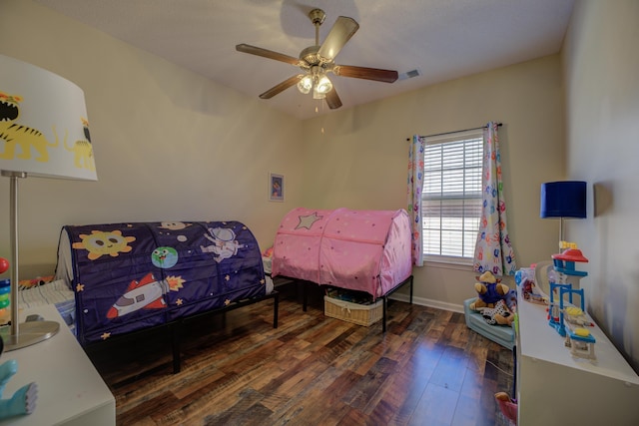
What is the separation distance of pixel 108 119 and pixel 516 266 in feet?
13.9

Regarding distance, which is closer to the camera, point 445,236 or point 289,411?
point 289,411

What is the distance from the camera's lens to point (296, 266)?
119 inches

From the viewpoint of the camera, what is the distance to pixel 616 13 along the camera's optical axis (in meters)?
1.28

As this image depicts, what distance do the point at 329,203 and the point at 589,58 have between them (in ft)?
10.1

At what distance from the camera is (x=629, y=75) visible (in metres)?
1.16

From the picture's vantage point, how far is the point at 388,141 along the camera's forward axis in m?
3.68

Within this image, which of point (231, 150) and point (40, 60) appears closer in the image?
point (40, 60)

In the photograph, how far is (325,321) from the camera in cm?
286

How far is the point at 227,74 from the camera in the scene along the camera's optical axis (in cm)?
310

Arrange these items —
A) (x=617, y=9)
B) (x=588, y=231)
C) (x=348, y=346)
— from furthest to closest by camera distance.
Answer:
(x=348, y=346), (x=588, y=231), (x=617, y=9)

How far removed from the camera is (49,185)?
214 cm

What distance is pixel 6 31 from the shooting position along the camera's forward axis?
194 centimetres

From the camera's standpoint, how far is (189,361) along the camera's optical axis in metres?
2.08

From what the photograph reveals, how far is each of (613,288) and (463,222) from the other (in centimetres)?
197

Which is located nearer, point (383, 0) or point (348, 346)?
point (383, 0)

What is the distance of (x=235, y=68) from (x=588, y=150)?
125 inches

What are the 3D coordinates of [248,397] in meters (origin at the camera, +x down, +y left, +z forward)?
(1.16, 0.45, 1.70)

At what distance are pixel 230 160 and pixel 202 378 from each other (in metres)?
2.43

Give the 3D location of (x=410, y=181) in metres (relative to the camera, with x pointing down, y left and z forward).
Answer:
(-0.40, -1.15, 3.40)

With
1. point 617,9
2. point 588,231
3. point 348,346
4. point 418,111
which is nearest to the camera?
point 617,9

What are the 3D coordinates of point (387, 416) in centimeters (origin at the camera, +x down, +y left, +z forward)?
(118, -39, 156)

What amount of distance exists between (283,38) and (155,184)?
1887 mm
